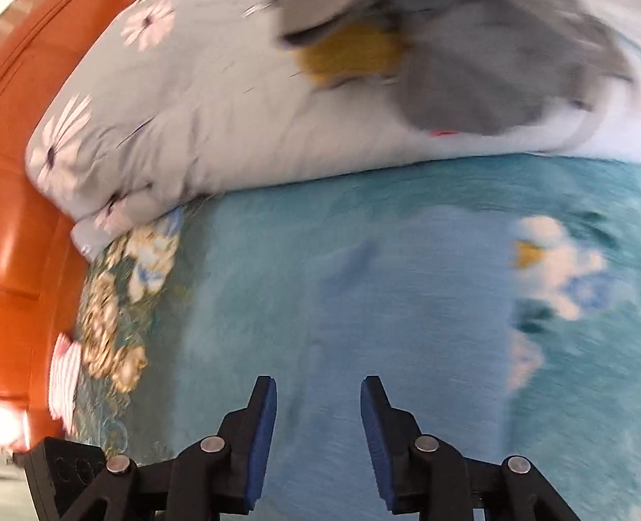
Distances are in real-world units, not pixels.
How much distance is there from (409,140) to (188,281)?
27.9cm

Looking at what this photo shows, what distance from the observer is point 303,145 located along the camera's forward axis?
254mm

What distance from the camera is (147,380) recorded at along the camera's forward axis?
0.342m

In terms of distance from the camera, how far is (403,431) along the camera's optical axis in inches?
3.04

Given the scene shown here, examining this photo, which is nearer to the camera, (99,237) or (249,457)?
(249,457)

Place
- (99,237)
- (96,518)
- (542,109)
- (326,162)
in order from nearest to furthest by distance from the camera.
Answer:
1. (96,518)
2. (542,109)
3. (326,162)
4. (99,237)

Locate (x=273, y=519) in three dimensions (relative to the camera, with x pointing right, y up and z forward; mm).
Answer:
(-40, -218, 200)

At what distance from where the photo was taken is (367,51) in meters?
0.202

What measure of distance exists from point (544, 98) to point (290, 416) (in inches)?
11.40

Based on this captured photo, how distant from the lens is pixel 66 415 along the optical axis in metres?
0.446

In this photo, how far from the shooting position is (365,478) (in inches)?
7.16

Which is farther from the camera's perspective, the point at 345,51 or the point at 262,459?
the point at 345,51

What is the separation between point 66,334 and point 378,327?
2.342 feet

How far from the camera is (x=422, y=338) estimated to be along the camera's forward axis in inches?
7.79

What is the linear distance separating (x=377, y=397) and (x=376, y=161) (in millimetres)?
189

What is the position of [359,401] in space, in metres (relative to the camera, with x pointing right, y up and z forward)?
(0.028, -0.099, 0.207)

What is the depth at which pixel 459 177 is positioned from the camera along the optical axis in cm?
21.3

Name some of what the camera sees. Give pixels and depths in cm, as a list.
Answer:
- blue garment (394, 301): 21.7 cm
